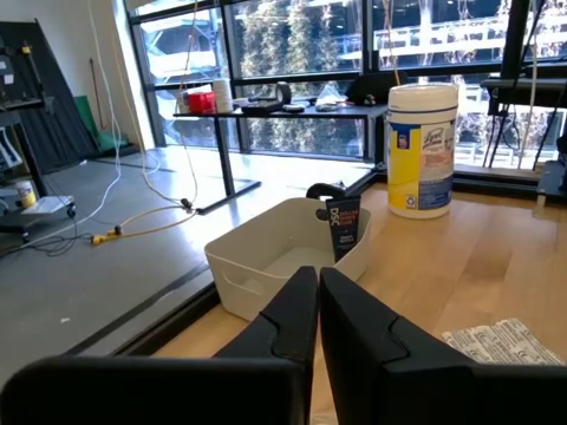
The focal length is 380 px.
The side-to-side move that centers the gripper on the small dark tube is 7 cm to the right.
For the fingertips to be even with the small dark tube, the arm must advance 37 cm.
